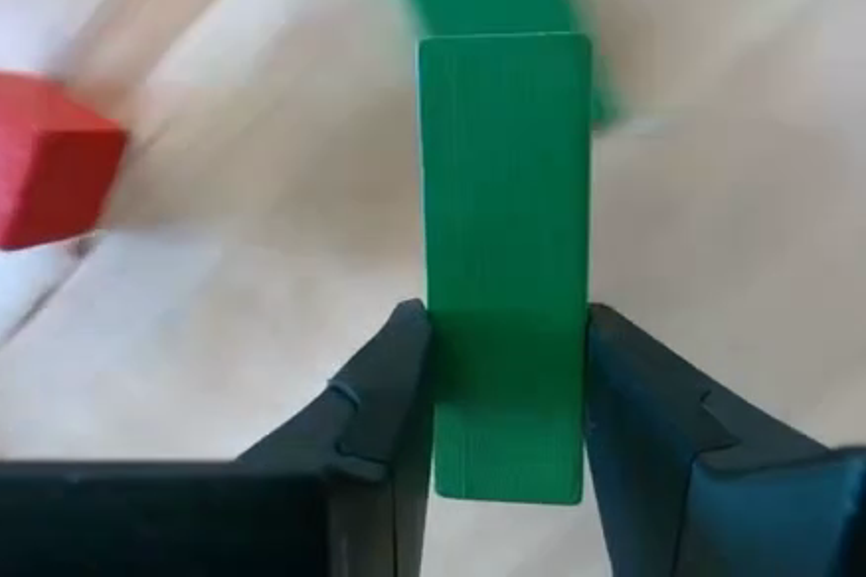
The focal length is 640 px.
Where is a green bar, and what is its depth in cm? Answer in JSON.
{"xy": [507, 83], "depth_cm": 8.7}
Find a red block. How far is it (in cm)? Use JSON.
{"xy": [10, 155], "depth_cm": 13.0}
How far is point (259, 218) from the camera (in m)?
0.154
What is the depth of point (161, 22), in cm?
15.0
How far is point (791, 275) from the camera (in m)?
0.136
